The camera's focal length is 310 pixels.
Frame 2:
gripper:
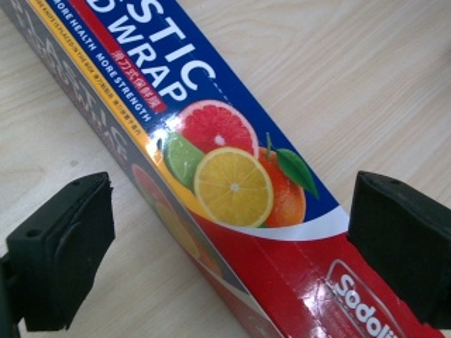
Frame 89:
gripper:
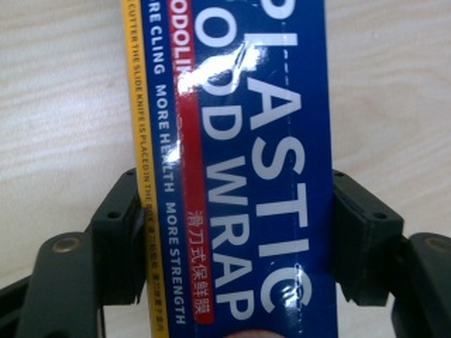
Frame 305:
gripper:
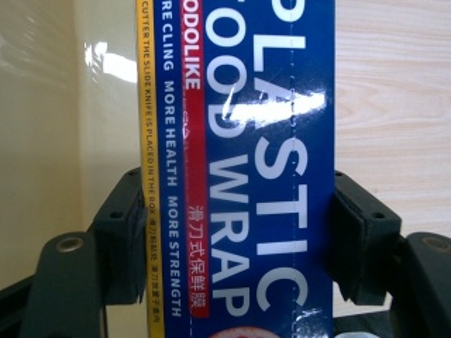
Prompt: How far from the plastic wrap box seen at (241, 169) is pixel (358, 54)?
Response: Roughly 11.6 inches in a straight line.

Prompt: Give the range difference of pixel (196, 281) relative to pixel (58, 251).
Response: That's about 0.8 inches.

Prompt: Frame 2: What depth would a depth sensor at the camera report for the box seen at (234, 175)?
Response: Approximately 4.5 inches.

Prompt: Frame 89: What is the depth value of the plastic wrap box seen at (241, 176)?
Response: Its depth is about 3.2 inches.

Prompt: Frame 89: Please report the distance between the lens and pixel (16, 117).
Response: It's about 4.4 inches away.

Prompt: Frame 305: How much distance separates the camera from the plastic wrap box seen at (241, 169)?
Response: 3.3 inches.

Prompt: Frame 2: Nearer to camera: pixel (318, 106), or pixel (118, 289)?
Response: Pixel (118, 289) is nearer the lens.

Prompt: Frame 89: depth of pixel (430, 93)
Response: Pixel (430, 93) sits about 6.0 inches away.

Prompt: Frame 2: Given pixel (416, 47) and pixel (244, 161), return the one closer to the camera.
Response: Pixel (244, 161) sits closer.

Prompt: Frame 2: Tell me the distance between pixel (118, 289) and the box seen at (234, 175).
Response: Roughly 3.1 inches in a straight line.

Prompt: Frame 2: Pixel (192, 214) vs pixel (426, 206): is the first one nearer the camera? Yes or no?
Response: No

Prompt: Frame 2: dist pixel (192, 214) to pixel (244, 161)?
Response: Best guess: 1.1 inches.

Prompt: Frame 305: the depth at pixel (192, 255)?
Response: Its depth is about 3.2 inches.

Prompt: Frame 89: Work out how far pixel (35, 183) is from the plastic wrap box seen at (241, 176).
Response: Roughly 3.4 inches in a straight line.

